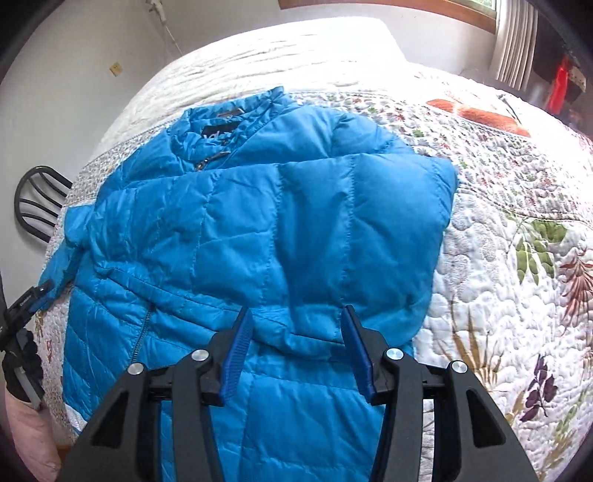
At what distance from the camera does the blue jacket @ [259, 208] appear, in mm?
approx. 173 millimeters
I'm trying to tell which is farther from the camera, the spot at [192, 200] or the spot at [219, 434].
the spot at [192, 200]
Along the viewing direction, how far away is the spot at [355, 281], in mm?
approx. 138 millimeters
Of the spot at [287, 388] and the spot at [205, 90], which is a longer way from the camera?
the spot at [205, 90]
What depth would a depth sensor at the camera report for the spot at [315, 337], in mm?
approx. 140 millimeters
